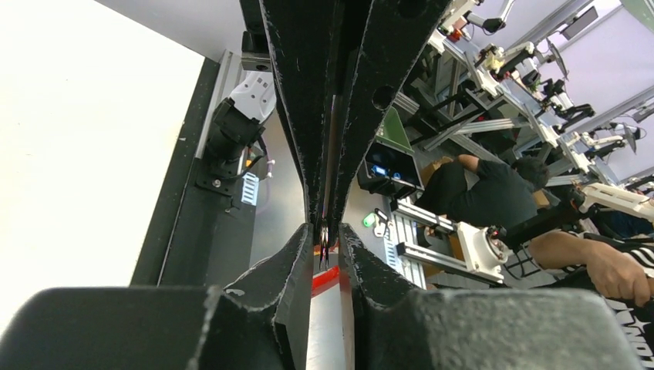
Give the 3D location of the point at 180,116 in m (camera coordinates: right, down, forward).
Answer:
(-0.285, -0.136, 0.625)

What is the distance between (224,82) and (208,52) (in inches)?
4.52

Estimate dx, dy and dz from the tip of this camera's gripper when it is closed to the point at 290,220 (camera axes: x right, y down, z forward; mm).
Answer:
(-80, 46, 515)

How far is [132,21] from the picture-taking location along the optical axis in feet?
2.195

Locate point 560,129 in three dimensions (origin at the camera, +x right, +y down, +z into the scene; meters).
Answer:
(1.937, -0.493, 2.799)

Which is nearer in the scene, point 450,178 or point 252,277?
point 252,277

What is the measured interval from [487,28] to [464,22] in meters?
0.244

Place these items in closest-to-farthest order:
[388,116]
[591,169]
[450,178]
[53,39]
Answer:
1. [53,39]
2. [388,116]
3. [450,178]
4. [591,169]

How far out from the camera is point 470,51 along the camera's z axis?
2.418 metres

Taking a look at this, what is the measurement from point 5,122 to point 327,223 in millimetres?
542

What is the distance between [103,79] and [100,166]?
17.6 cm

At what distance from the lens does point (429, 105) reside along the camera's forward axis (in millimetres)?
1938

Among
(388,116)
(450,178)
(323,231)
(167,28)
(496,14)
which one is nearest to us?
(323,231)

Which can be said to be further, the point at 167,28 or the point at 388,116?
the point at 388,116

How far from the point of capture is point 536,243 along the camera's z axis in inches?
36.94

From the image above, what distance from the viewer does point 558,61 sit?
2.466 m

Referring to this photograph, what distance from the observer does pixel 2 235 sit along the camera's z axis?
0.390 m

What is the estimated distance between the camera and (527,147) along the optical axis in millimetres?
3679

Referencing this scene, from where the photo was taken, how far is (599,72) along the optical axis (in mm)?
3080

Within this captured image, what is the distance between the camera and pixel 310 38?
0.332 ft

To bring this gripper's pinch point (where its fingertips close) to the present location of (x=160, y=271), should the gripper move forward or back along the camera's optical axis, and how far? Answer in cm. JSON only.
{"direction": "forward", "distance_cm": 32.6}

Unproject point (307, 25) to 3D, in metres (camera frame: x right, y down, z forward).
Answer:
(-0.007, -0.048, 0.098)

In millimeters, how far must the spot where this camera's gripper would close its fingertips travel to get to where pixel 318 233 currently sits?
7

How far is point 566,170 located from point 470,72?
6.728 feet

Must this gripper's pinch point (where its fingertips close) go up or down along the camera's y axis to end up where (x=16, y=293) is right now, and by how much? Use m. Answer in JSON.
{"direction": "down", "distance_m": 0.100}

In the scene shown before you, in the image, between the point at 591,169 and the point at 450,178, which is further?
the point at 591,169

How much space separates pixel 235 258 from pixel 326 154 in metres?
0.467
